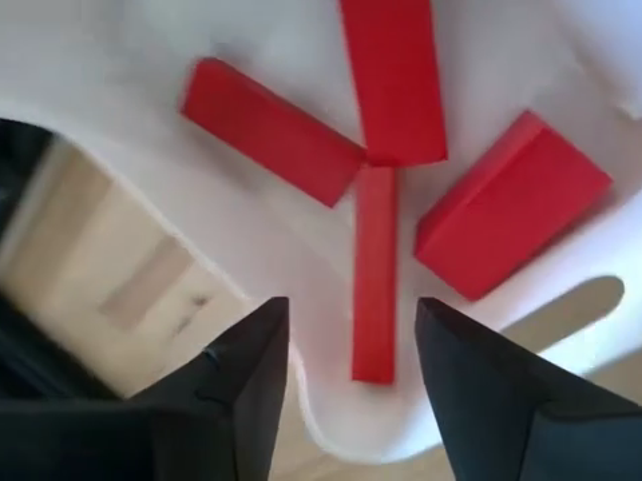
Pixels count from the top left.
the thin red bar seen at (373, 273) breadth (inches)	0.6
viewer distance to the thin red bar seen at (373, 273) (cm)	15.0
